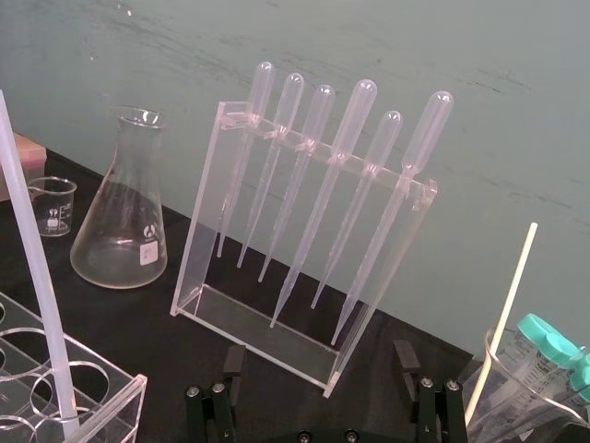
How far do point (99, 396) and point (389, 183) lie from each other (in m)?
0.239

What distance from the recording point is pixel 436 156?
0.606m

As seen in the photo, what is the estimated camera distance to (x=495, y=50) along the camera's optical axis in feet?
1.746

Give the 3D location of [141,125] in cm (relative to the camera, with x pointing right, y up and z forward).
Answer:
(-12.2, 7.9, 28.0)

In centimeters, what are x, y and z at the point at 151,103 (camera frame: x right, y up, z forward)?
(-31.0, 26.0, 76.1)

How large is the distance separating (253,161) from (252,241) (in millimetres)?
161

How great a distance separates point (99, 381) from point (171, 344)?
58mm

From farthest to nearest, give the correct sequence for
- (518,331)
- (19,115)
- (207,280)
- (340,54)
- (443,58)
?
(19,115), (340,54), (443,58), (207,280), (518,331)

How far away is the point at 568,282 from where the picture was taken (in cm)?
59.7

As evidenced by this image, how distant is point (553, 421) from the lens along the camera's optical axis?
252 millimetres

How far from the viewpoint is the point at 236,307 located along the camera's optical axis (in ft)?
1.146

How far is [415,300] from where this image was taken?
70.0cm

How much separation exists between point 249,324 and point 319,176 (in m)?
0.399

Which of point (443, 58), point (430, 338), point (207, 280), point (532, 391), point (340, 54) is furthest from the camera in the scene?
point (340, 54)

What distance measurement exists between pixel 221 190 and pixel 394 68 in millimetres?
429

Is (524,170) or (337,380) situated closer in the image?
(337,380)

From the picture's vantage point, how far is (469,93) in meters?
0.560

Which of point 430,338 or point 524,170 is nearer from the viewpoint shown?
point 430,338

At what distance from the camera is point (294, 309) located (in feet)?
1.234

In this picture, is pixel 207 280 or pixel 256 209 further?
pixel 207 280

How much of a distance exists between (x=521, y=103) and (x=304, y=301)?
448 mm

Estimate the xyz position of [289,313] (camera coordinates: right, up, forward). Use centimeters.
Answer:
(-1.0, -8.7, 36.8)

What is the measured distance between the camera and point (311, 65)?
62.8 cm
